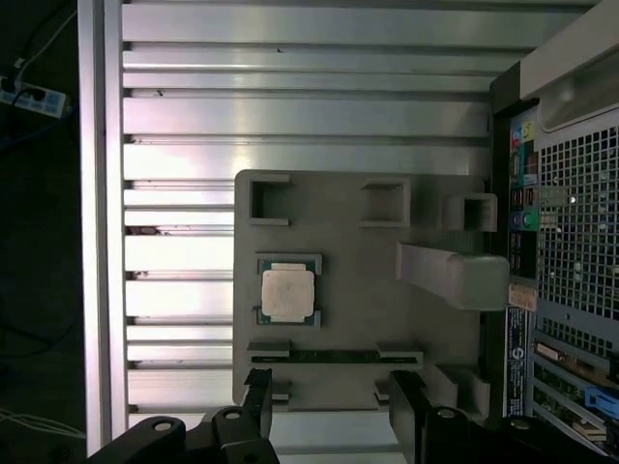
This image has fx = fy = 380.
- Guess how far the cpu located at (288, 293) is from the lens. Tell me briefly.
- Along the camera's viewing axis, the cpu located at (288, 293) is 12.4 inches out.
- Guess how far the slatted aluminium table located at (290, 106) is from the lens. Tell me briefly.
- Along the camera's viewing axis, the slatted aluminium table located at (290, 106) is 13.0 inches out.
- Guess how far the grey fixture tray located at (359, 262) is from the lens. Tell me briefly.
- Along the camera's viewing axis, the grey fixture tray located at (359, 262) is 13.0 inches out.
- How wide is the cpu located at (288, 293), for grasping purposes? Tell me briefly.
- The real width of the cpu located at (288, 293) is roughly 1.7 inches.
